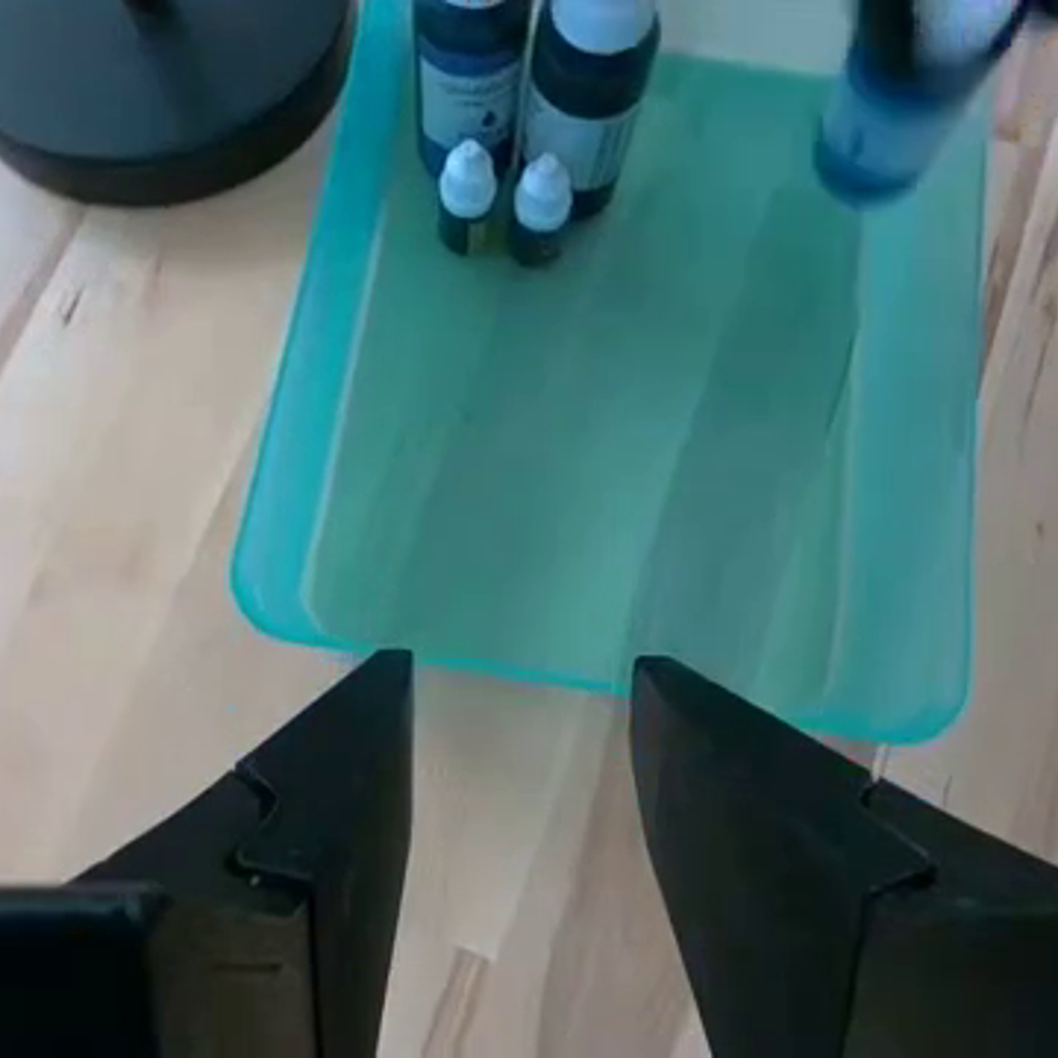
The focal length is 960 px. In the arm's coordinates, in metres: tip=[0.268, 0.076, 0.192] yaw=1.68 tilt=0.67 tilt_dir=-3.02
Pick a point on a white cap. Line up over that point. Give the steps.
White cap: at (542, 201)
Spot straight below the gripper: (493, 796)
Error right in the image ≈ 0.015 m
Error up in the image ≈ 0.176 m
Image right, in the arm's axes = (cos(yaw), sin(yaw)) = (cos(1.68), sin(1.68)) = (-0.109, 0.994)
Image up, in the arm's axes = (-sin(yaw), cos(yaw)) = (-0.994, -0.109)
Move = error right · image right + error up · image up = 0.015 · (-0.109, 0.994) + 0.176 · (-0.994, -0.109) = (-0.177, -0.004) m
New position = tip + move = (0.268, 0.076) + (-0.177, -0.004) = (0.091, 0.072) m
Distance to move = √((-0.177)² + (-0.004)²) = 0.177 m
Lined up before moving (within 0.02 m)? 0.177 ≥ 0.02, so no
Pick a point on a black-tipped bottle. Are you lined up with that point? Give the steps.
Black-tipped bottle: at (586, 107)
Spot straight below the gripper: (493, 796)
Error right in the image ≈ 0.027 m
Error up in the image ≈ 0.191 m
Image right, in the arm's axes = (cos(yaw), sin(yaw)) = (cos(1.68), sin(1.68)) = (-0.109, 0.994)
Image up, in the arm's axes = (-sin(yaw), cos(yaw)) = (-0.994, -0.109)
Move = error right · image right + error up · image up = 0.027 · (-0.109, 0.994) + 0.191 · (-0.994, -0.109) = (-0.193, 0.006) m
New position = tip + move = (0.268, 0.076) + (-0.193, 0.006) = (0.075, 0.082) m
Distance to move = √((-0.193)² + 0.006²) = 0.193 m
Lined up (within 0.02 m)? 0.193 ≥ 0.02, so no
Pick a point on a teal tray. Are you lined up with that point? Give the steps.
Teal tray: at (618, 454)
Spot straight below the gripper: (493, 796)
Error right in the image ≈ 0.042 m
Error up in the image ≈ 0.109 m
Image right, in the arm's axes = (cos(yaw), sin(yaw)) = (cos(1.68), sin(1.68)) = (-0.109, 0.994)
Image up, in the arm's axes = (-sin(yaw), cos(yaw)) = (-0.994, -0.109)
Move = error right · image right + error up · image up = 0.042 · (-0.109, 0.994) + 0.109 · (-0.994, -0.109) = (-0.113, 0.030) m
New position = tip + move = (0.268, 0.076) + (-0.113, 0.030) = (0.155, 0.106) m
Distance to move = √((-0.113)² + 0.030²) = 0.117 m
Lined up (within 0.02 m)? 0.117 ≥ 0.02, so no
